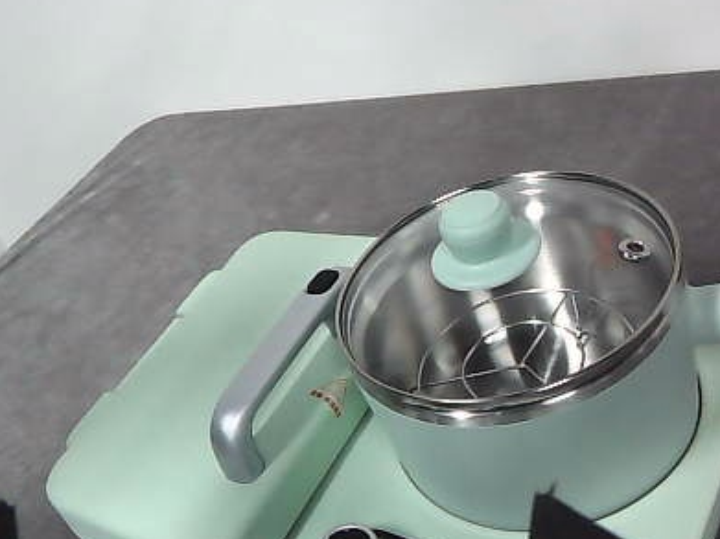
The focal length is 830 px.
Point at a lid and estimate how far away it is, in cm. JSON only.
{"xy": [509, 293], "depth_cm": 36.5}
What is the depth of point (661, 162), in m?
0.623
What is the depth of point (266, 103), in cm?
100.2
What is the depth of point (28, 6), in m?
1.109
